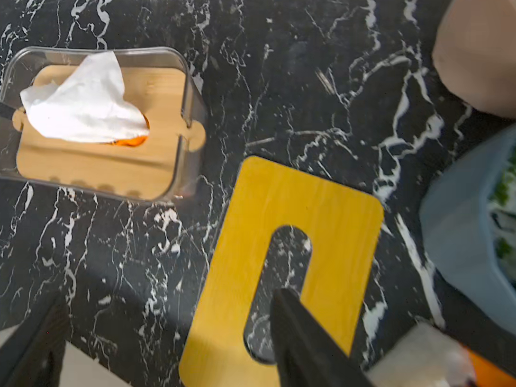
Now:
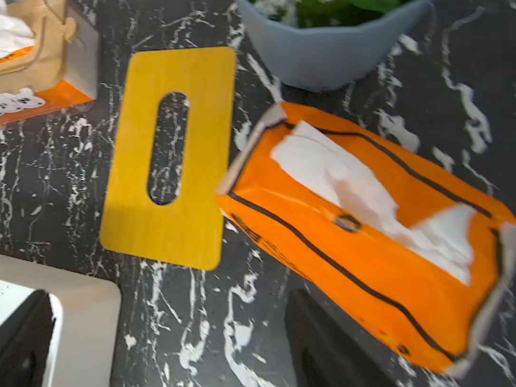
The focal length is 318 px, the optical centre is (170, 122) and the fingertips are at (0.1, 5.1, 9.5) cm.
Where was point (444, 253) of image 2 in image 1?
out of view
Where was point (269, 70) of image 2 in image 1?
[424, 247]
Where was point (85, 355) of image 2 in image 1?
out of view
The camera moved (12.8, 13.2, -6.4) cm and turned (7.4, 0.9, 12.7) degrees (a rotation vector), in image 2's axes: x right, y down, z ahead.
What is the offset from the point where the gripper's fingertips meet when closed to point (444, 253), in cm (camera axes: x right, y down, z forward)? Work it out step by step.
Same point in image 1: out of view, so can't triangulate
Estimated depth ≈ 16.6 cm
Right of the camera ≈ 14.4 cm
Down from the camera ≈ 6.4 cm
Offset = (right, down, depth) − fingertips = (14.4, 6.4, 16.6) − (0.1, 5.1, 9.5) = (14.3, 1.3, 7.1) cm
Between the fingers? no
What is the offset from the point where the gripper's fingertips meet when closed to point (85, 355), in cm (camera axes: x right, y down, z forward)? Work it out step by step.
Same point in image 1: out of view, so can't triangulate
Estimated depth ≈ 25.7 cm
Right of the camera ≈ -6.8 cm
Down from the camera ≈ 17.6 cm
Offset = (right, down, depth) − fingertips = (-6.8, 17.6, 25.7) − (0.1, 5.1, 9.5) = (-6.9, 12.5, 16.2) cm
Between the fingers? no
